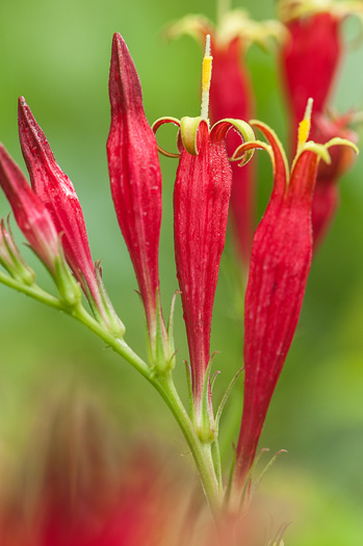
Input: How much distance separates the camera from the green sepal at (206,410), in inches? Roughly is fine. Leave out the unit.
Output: 6
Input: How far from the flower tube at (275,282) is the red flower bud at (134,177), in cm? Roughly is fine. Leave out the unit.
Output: 2
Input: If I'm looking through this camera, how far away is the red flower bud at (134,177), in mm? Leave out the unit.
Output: 159
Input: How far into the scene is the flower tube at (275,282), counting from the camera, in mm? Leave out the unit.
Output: 161
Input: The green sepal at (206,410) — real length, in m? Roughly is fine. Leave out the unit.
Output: 0.01
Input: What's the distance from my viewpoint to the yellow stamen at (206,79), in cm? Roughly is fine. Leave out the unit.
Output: 16
